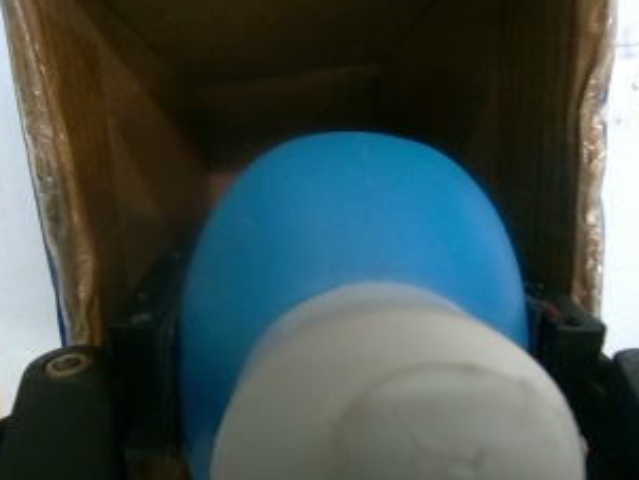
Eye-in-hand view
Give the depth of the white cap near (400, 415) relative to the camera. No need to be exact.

about 5 cm

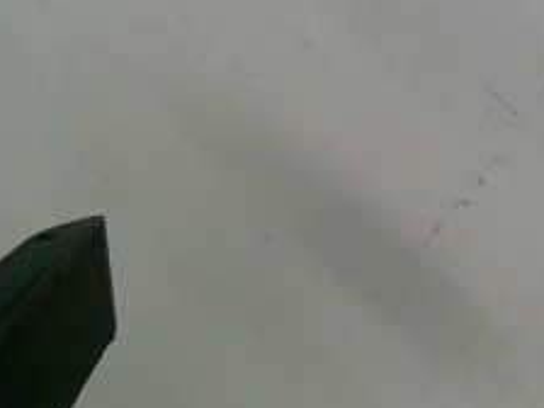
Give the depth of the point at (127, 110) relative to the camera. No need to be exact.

about 18 cm

